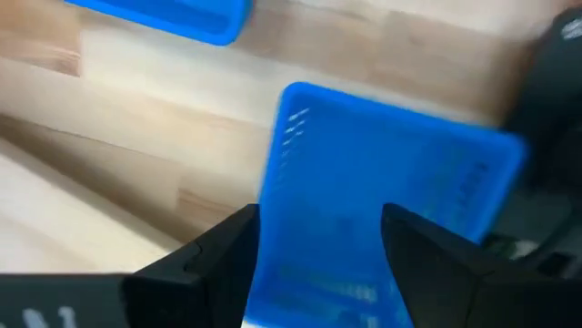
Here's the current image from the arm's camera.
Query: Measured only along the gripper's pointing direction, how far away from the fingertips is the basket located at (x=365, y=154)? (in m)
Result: 0.09 meters
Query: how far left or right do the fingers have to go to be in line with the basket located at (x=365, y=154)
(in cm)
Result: right: 4 centimeters
